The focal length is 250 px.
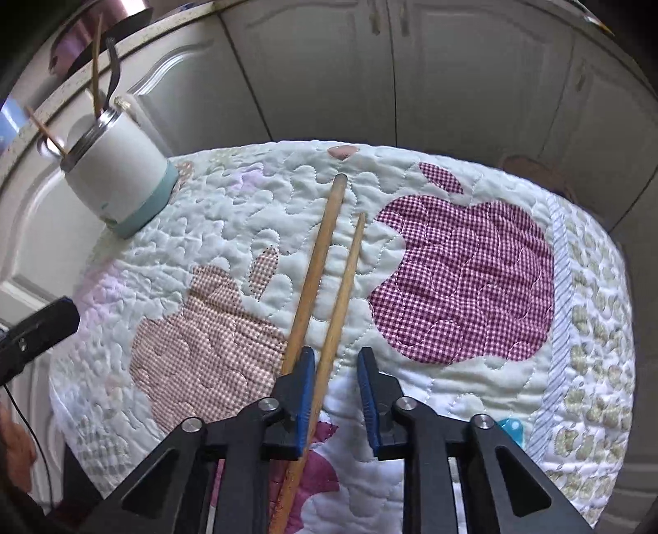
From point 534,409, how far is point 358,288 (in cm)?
12.5

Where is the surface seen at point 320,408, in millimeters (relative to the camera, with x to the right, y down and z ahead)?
(-6, 58, 117)

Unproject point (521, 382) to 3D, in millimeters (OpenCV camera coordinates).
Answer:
(101, 48, 101)

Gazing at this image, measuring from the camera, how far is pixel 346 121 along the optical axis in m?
0.67

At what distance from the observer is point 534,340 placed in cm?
10.8

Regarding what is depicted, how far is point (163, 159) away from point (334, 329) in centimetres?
26.2

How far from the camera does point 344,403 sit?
0.12 metres

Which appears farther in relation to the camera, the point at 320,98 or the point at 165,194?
the point at 320,98

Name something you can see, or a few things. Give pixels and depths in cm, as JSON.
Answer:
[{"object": "quilted cloth", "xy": [452, 394], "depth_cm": 10.8}]

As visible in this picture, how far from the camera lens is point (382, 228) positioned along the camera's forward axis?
0.15m

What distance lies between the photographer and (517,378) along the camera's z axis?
10.2cm

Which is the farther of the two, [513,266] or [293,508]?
[513,266]

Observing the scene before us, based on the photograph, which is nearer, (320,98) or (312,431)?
(312,431)

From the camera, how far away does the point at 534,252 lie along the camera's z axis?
12.8cm

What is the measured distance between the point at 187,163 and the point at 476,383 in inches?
13.44

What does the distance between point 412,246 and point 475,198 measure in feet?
0.20

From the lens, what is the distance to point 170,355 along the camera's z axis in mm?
143

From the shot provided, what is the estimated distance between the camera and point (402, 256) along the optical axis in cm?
14.2
